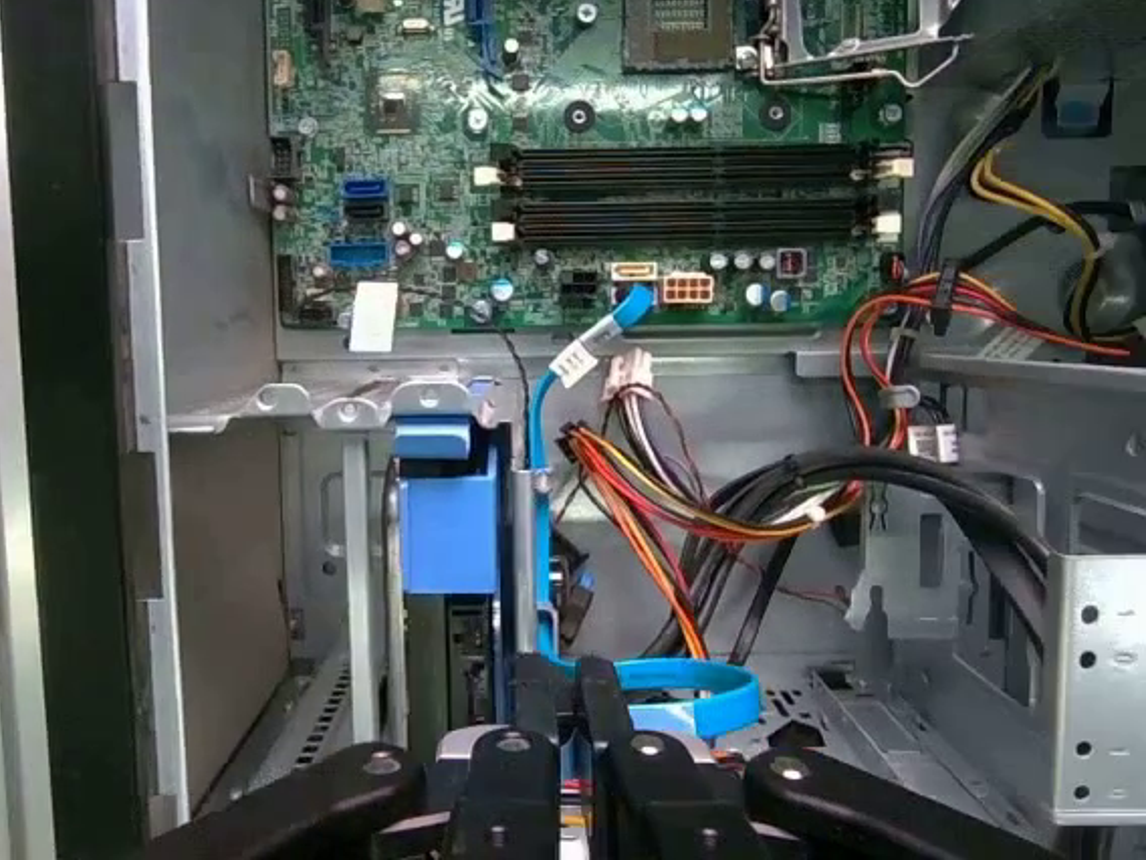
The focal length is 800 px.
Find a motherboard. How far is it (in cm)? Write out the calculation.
Position in the image: (529, 122)
Edge pixels: (269, 110), (906, 110)
Apparent size = 906 − 269 = 637 px
Actual size ≈ 24.5 cm
Depth = focal length × actual size ÷ apparent size = 800 × 24.5 ÷ 637 = 30.8 cm
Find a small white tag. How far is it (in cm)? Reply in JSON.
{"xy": [376, 295], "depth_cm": 26.0}
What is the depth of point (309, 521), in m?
0.34
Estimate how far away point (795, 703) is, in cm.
31.7
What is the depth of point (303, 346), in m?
0.33
